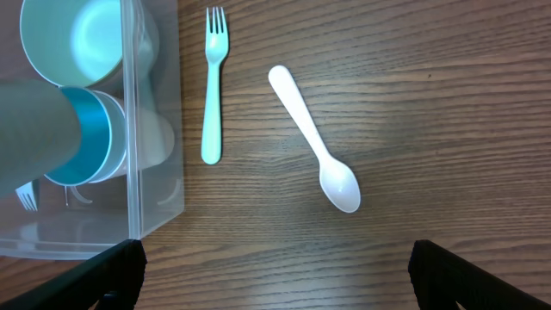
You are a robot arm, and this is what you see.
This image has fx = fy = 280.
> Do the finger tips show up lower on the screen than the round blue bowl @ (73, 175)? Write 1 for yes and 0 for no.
1
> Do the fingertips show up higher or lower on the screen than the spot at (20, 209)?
Lower
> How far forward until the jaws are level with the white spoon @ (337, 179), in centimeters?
~16.1 cm
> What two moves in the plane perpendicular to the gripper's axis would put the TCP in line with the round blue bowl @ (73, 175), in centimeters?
Left by 14.7 cm, down by 2.7 cm
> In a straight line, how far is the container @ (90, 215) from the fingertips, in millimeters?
~321 mm
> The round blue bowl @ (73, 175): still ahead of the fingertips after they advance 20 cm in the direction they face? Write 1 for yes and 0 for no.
0
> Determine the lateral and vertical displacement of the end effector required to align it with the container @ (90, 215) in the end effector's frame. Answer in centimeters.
Left by 21.8 cm, down by 13.2 cm
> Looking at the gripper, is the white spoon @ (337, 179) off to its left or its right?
Right
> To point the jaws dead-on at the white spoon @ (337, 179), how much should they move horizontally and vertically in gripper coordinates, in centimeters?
Right by 6.1 cm, down by 6.2 cm
